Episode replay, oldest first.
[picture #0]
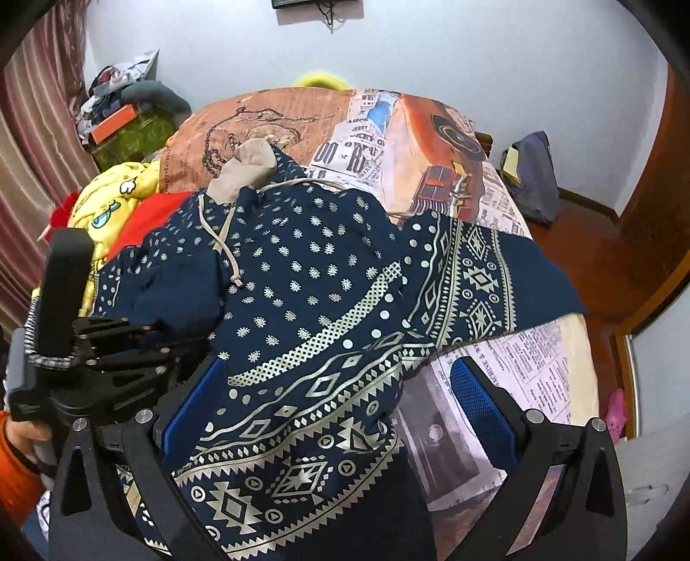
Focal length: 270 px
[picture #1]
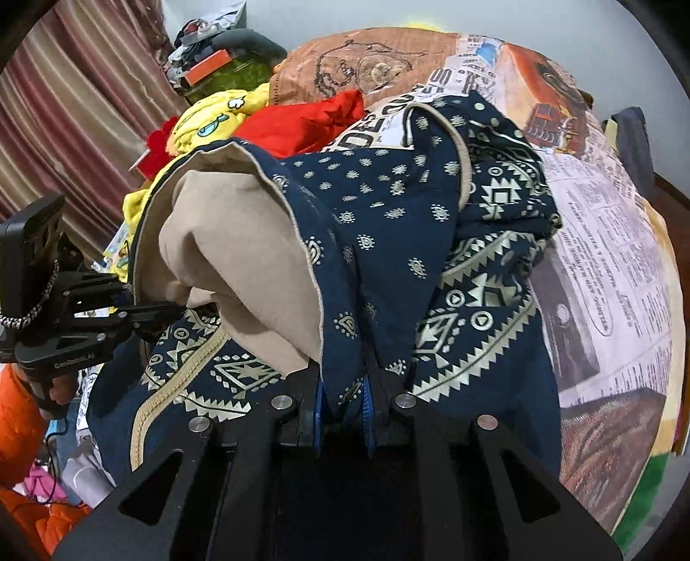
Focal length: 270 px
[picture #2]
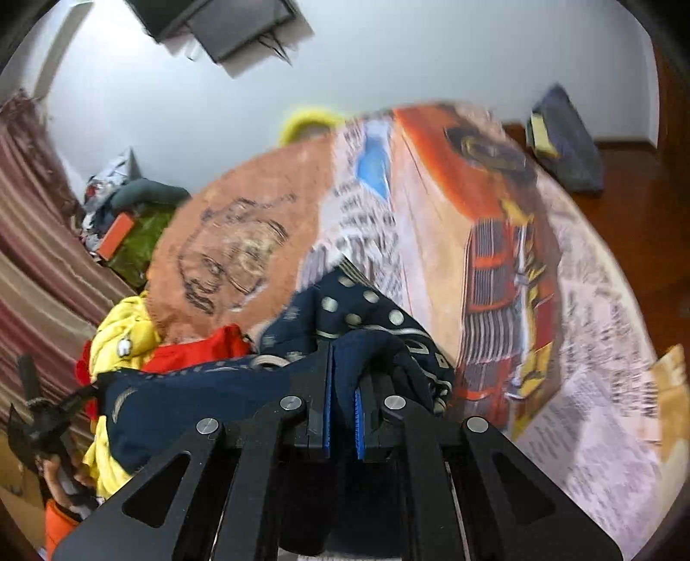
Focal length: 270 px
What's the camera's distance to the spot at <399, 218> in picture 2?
The depth is 29.6 centimetres.
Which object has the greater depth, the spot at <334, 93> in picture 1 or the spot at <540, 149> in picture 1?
The spot at <334, 93> in picture 1 sits farther back.
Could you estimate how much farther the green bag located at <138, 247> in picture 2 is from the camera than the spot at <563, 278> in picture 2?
That's about 97.4 centimetres.
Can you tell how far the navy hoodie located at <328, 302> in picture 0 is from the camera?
The depth is 24.9 centimetres.
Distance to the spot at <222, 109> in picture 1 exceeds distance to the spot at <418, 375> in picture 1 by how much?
Estimated 33.5 centimetres.
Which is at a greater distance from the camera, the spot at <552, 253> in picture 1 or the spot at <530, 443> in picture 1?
The spot at <552, 253> in picture 1, by depth.
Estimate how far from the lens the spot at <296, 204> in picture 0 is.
I'd say 29.7 centimetres.
